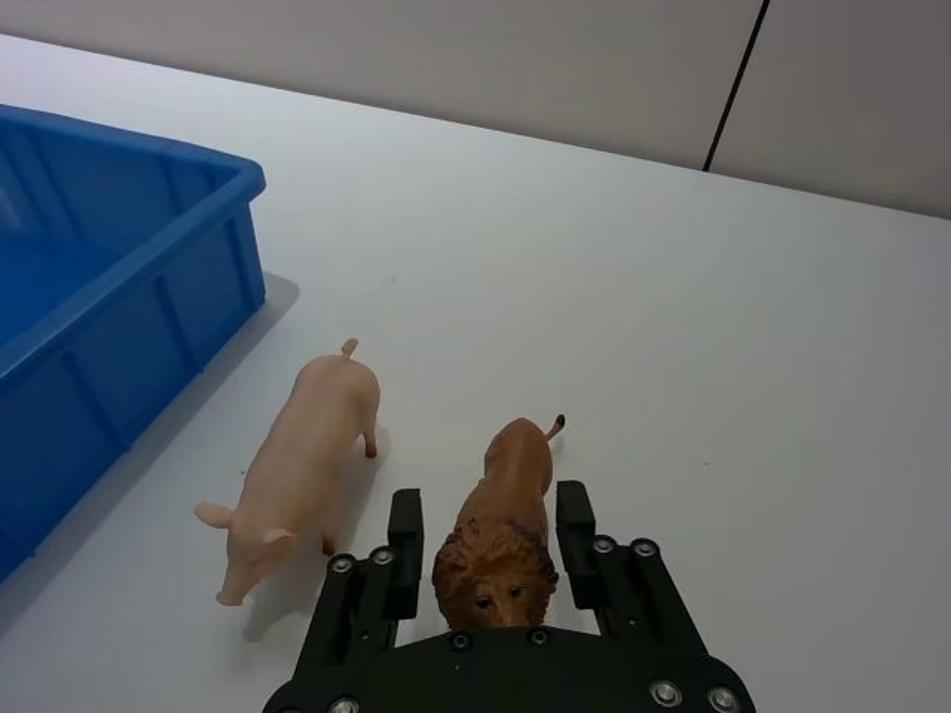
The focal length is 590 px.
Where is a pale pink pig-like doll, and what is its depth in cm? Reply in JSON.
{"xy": [291, 483], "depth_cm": 18.1}
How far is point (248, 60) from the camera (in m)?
0.504
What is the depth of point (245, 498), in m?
0.178
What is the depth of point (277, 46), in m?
0.489
